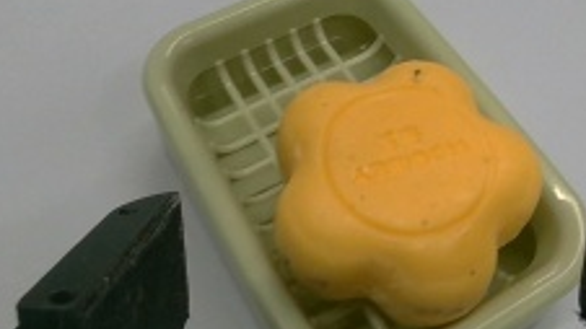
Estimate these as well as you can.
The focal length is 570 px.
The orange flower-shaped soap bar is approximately 2.4 inches in width.
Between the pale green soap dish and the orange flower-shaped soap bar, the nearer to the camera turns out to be the orange flower-shaped soap bar.
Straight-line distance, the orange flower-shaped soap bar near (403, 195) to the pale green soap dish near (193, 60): 3.2 inches.
